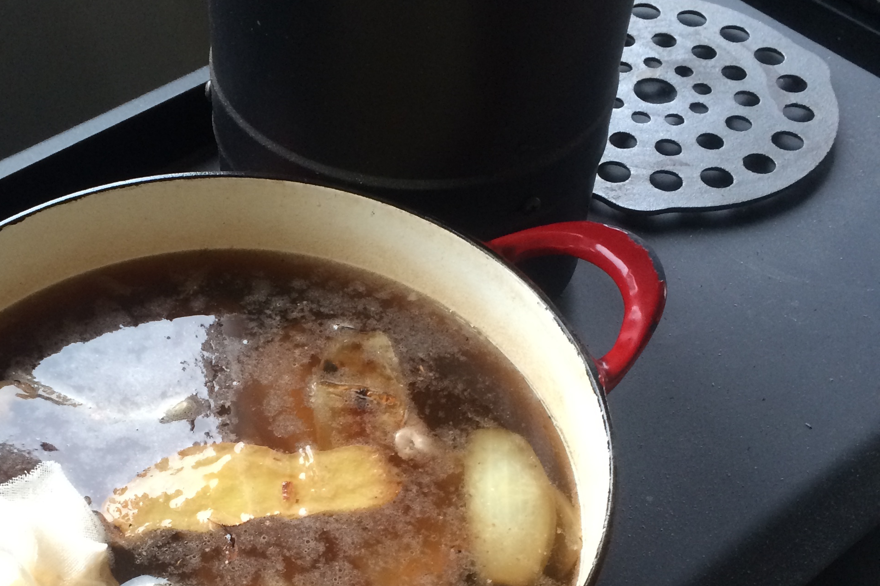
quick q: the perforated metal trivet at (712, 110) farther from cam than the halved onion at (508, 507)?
Yep
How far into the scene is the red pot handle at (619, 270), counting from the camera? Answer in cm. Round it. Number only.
54
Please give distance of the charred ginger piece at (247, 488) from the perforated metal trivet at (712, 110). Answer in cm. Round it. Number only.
32
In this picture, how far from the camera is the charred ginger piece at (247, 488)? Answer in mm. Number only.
538
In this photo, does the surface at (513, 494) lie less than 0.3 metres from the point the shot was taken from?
Nope
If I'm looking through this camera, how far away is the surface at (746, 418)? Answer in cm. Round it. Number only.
61
